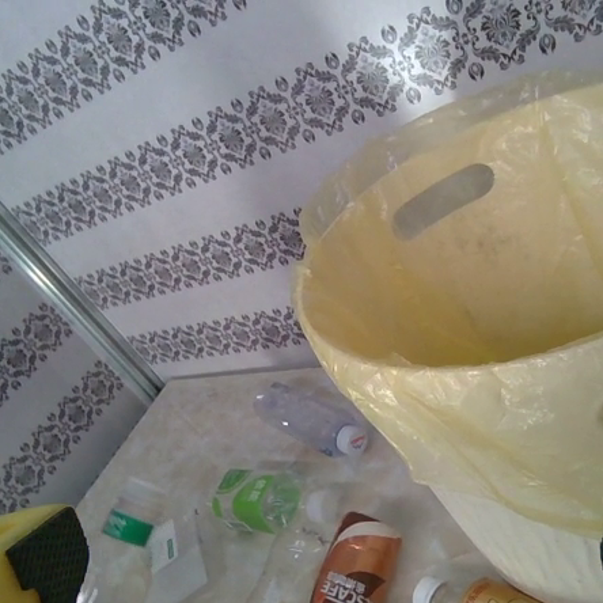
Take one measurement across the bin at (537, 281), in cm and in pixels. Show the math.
True size ≈ 34.9 cm
Opposite edges: (535, 76), (535, 595)
Size in the image = 595 - 76 = 519 px
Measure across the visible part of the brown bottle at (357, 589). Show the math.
True size ≈ 5.8 cm
Opposite edges: (318, 576), (383, 599)
Size in the image = √((383 - 318)² + (599 - 576)²) = 69 px
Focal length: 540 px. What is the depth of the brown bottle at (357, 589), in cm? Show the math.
Distance from the camera = focal length · true size / size in the image = 540 · 5.8 / 69 = 45.4 cm
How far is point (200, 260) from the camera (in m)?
0.74
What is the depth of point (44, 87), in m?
0.62
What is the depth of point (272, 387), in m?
0.70
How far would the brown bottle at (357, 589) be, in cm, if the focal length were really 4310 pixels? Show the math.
Distance from the camera = focal length · true size / size in the image = 4310 · 5.8 / 69 = 362.3 cm
